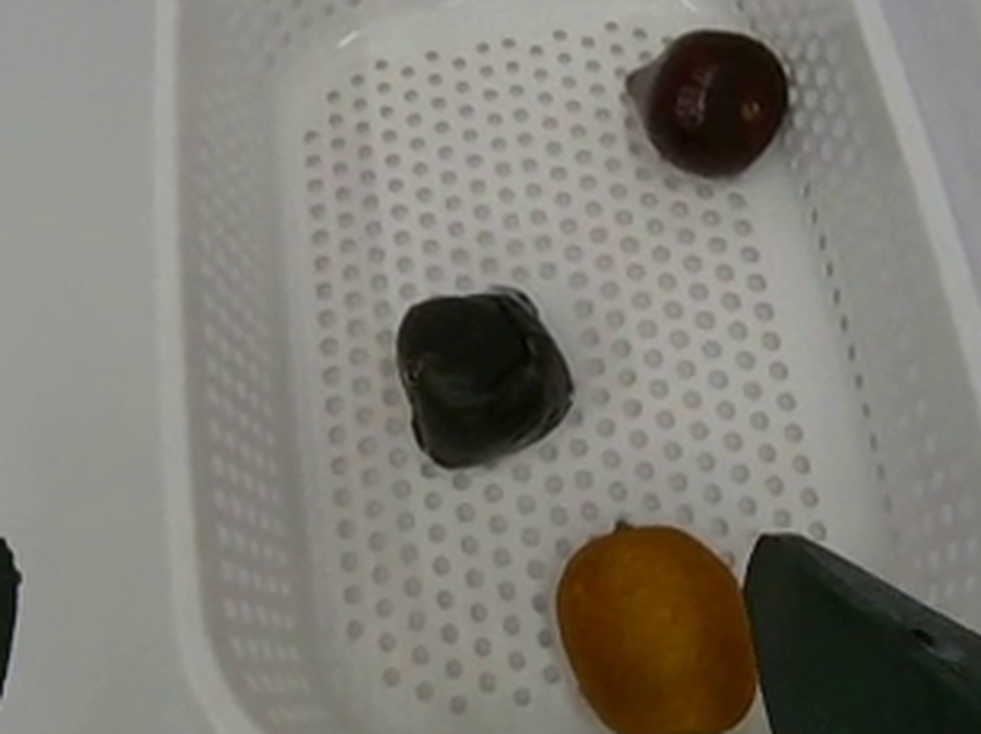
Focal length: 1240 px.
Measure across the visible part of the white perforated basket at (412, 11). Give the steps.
True size ≈ 23.8 cm
Opposite edges: (167, 357), (963, 269)
Size in pixels = √((963 - 167)² + (357 - 269)²) = 801 px
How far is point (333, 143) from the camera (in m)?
0.50
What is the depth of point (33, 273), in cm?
50.0
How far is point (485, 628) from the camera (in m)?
0.42
